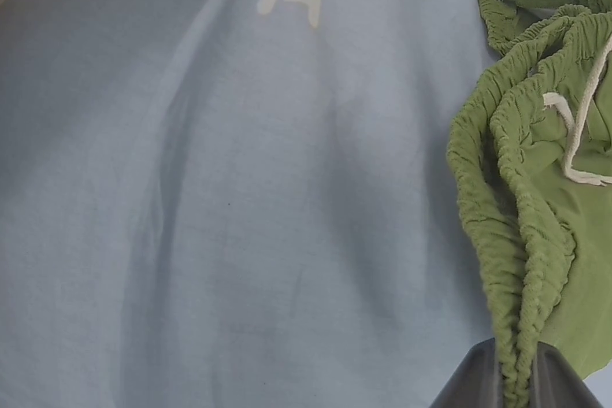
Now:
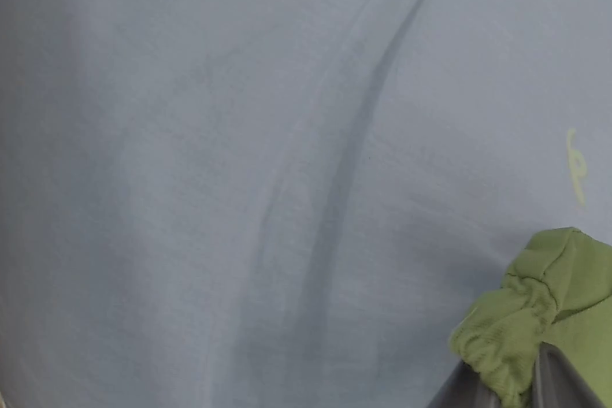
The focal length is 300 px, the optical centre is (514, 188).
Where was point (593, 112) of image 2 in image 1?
out of view
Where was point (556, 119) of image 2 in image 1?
out of view
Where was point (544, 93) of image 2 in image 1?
out of view
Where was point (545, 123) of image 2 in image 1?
out of view
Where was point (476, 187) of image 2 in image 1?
out of view
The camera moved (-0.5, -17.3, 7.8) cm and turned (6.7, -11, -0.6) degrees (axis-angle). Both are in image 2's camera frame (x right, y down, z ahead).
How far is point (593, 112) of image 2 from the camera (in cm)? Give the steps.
Match in image 1: out of view, so can't triangulate
Depth ≈ 23.5 cm
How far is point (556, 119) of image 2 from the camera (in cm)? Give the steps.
Match in image 1: out of view, so can't triangulate
Depth ≈ 19.2 cm
